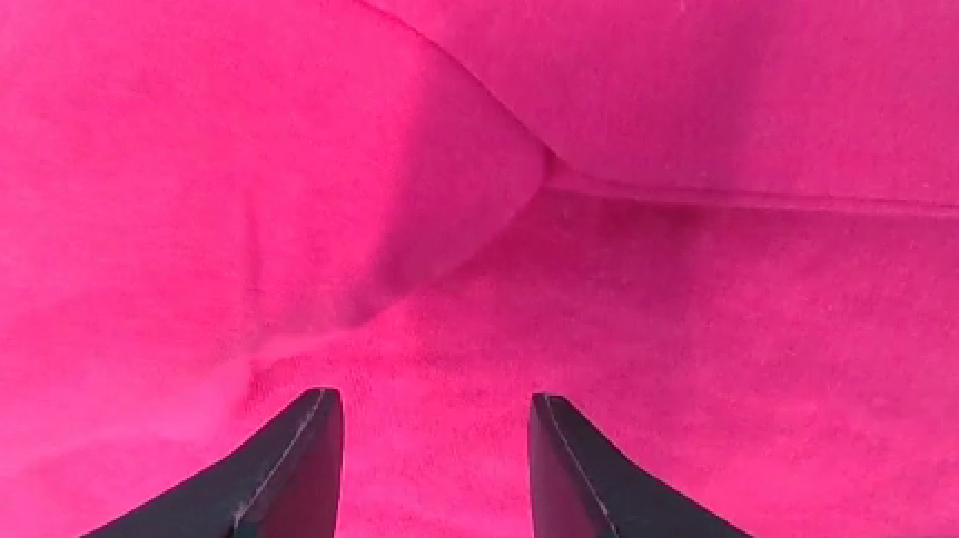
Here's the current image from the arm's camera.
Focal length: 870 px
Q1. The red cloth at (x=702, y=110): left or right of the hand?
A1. Right

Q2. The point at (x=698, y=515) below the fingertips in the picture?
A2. Yes

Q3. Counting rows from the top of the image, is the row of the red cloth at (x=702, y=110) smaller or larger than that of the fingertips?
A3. Smaller

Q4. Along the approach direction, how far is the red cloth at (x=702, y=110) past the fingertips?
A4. ~4 centimetres

